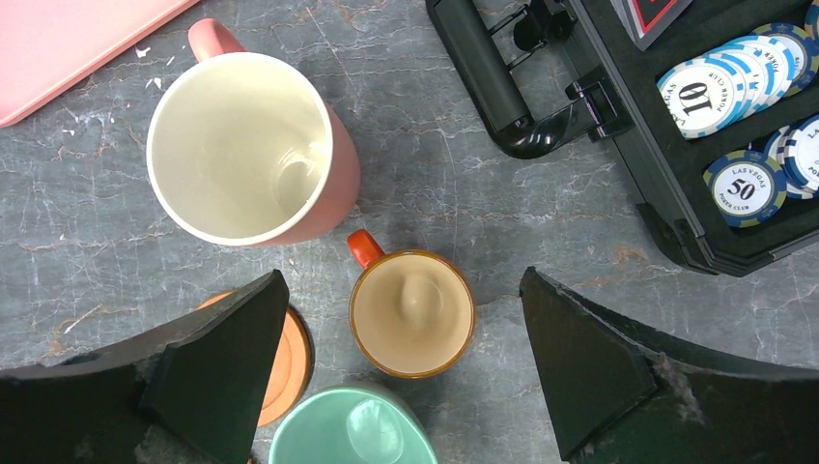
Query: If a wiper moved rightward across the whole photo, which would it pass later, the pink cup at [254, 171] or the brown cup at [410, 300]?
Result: The brown cup.
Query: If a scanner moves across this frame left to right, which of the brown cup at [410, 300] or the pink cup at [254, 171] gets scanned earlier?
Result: The pink cup.
